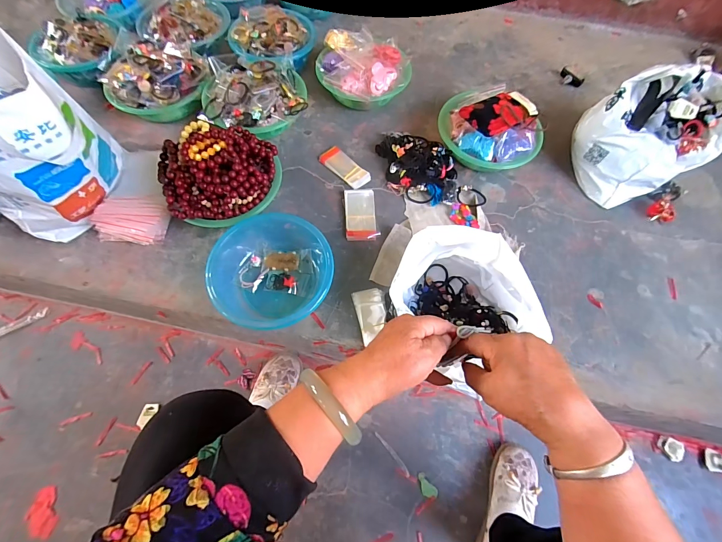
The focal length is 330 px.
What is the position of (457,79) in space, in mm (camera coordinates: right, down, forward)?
(279, -553, 955)

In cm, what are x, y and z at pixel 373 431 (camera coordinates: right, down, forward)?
(2.7, 35.4, 73.4)

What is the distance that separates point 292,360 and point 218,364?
183mm

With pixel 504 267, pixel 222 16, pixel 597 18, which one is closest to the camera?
pixel 504 267

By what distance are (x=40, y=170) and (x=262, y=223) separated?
14.26 inches

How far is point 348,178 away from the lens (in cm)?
76.8

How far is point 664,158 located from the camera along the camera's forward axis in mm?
727

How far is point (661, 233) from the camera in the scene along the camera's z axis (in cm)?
76.5

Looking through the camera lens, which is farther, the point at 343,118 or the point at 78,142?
the point at 343,118

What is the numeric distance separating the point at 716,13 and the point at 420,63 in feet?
3.183

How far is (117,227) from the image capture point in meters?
0.663

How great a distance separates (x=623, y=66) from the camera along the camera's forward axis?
3.349 ft

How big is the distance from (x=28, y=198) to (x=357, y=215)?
599 millimetres

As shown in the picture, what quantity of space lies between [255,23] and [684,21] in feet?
4.453

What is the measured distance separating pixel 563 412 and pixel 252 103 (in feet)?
2.640

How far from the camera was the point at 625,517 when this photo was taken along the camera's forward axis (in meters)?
0.227

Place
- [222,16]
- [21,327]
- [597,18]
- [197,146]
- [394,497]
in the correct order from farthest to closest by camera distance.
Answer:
[597,18]
[222,16]
[21,327]
[394,497]
[197,146]

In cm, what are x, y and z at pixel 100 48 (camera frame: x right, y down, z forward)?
(-66.2, -56.6, 84.2)

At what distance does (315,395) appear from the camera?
27.1 cm

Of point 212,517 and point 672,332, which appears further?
point 672,332

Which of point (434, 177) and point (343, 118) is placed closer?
point (434, 177)

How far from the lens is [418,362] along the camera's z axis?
27.9 cm

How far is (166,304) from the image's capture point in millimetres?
655
